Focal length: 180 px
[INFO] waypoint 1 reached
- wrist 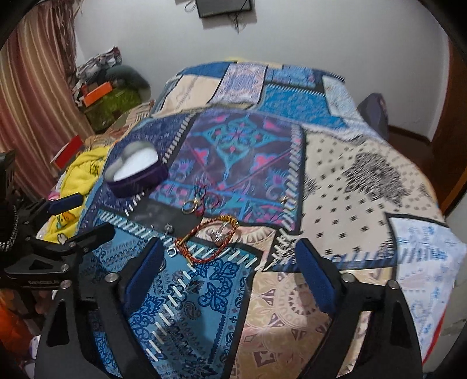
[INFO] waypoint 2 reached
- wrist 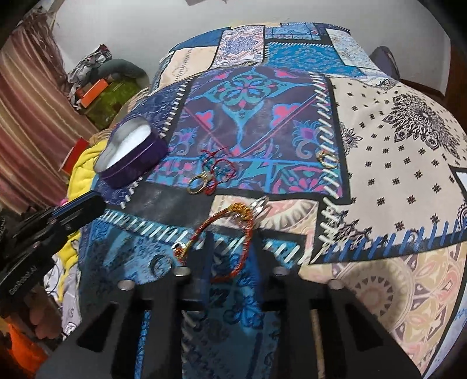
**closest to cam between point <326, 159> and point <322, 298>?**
Point <322, 298>

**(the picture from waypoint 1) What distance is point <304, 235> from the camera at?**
Approximately 169 mm

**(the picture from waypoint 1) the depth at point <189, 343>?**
Approximately 107 mm

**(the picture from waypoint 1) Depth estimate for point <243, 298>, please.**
Approximately 146 mm

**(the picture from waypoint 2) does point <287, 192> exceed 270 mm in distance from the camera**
Nope

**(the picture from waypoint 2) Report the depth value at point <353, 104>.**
Approximately 139 mm

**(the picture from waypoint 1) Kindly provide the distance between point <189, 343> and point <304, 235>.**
Approximately 149 mm

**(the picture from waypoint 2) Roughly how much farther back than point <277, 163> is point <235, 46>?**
Approximately 306 mm

